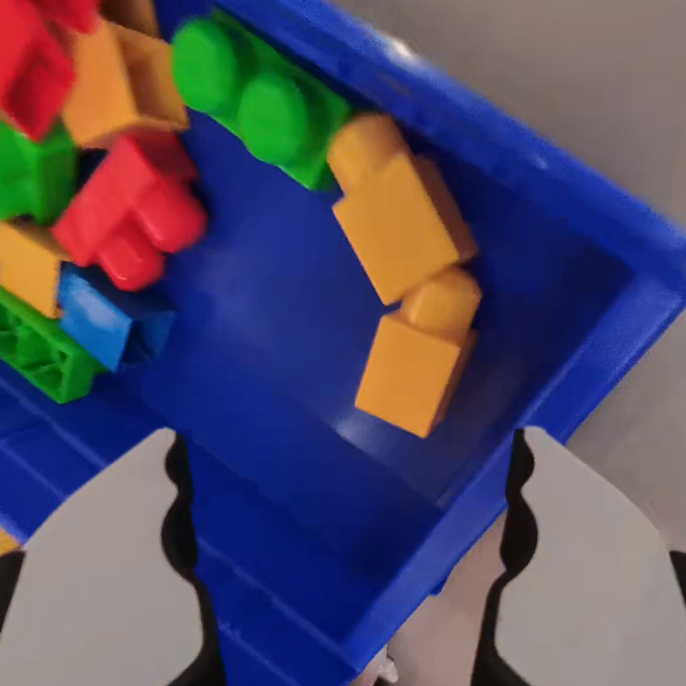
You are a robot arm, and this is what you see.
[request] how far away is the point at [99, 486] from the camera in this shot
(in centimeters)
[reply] 10.0 cm
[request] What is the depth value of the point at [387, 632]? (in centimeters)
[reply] 21.2 cm
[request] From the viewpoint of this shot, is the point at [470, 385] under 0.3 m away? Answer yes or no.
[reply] yes
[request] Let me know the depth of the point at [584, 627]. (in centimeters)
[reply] 6.7 cm
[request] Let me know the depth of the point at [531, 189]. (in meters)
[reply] 0.159 m
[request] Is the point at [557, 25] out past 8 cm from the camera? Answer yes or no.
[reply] yes
